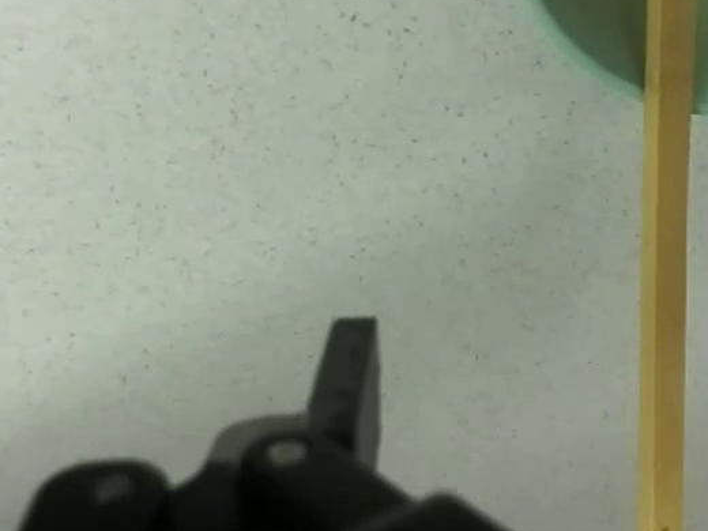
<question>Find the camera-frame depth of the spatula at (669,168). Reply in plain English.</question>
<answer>From where the picture was taken, the spatula at (669,168) is about 31.1 cm away.</answer>
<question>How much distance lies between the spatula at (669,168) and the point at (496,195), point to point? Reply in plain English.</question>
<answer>In the real scene, the spatula at (669,168) and the point at (496,195) are separated by 15.8 cm, point to point.</answer>
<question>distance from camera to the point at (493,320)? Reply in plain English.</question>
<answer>The point at (493,320) has a depth from the camera of 51.0 cm.</answer>
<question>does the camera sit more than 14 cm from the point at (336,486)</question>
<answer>No.</answer>
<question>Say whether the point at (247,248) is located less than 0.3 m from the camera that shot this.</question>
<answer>No.</answer>
